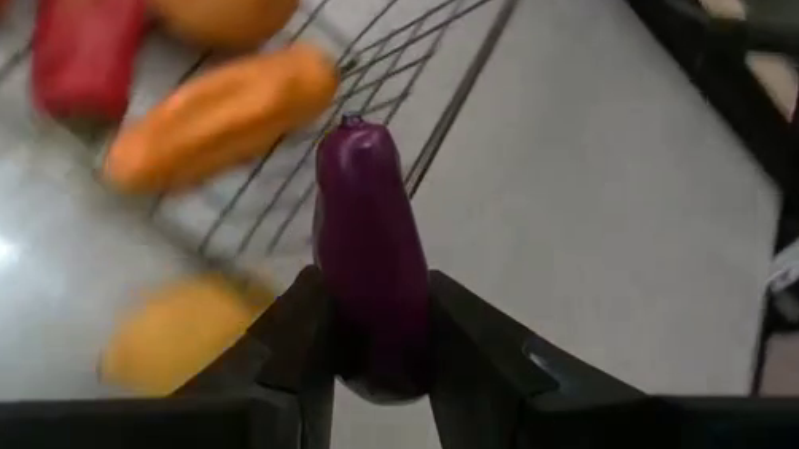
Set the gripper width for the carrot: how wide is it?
1.6 inches
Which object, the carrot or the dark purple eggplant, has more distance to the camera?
the carrot
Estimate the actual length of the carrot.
4.8 inches
